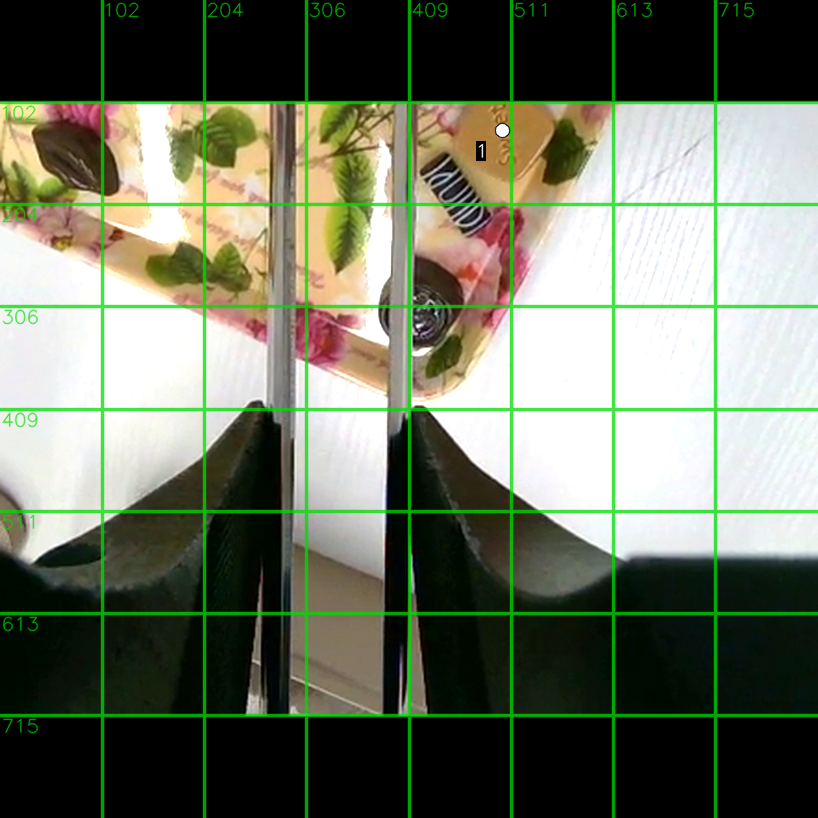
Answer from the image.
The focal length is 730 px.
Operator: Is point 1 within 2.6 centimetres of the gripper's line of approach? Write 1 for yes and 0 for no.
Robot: 0
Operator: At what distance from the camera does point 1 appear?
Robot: 21.3 centimetres
